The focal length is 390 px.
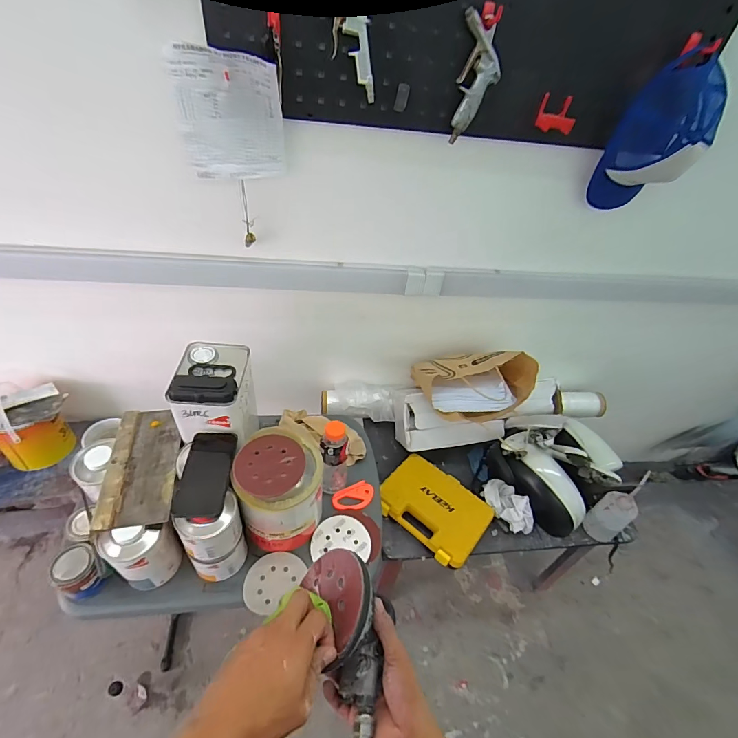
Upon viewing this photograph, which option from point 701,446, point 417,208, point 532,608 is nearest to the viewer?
point 417,208

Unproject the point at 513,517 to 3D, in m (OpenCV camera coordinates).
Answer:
(0.369, 0.381, 0.988)

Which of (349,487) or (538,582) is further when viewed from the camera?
(538,582)

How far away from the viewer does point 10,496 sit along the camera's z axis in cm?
109.8

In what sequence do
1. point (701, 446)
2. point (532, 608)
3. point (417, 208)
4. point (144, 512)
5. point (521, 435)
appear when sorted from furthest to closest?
point (701, 446), point (532, 608), point (417, 208), point (521, 435), point (144, 512)

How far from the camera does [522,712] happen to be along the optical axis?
1.197 metres

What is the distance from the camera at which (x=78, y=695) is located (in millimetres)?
1117

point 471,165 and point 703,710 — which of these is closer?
point 471,165

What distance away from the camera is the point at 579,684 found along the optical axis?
1.260 m

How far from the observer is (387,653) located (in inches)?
16.95

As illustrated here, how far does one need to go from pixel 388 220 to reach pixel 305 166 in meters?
0.294

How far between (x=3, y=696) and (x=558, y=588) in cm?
176.9

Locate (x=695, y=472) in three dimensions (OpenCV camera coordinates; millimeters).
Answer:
(1654, 528, 1956)

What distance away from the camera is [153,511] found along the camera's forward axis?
2.216 ft

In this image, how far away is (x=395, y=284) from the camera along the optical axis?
41.80 inches

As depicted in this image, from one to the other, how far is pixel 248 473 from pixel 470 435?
1.991 ft

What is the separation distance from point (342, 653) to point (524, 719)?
123.1 centimetres

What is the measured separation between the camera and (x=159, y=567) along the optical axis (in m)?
0.697

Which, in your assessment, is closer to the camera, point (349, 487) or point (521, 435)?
point (349, 487)

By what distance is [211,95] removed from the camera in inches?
26.72

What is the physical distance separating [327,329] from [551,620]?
1.286 meters

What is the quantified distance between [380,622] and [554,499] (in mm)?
721

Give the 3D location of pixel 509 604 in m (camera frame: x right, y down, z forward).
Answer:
(0.502, 0.845, 1.378)
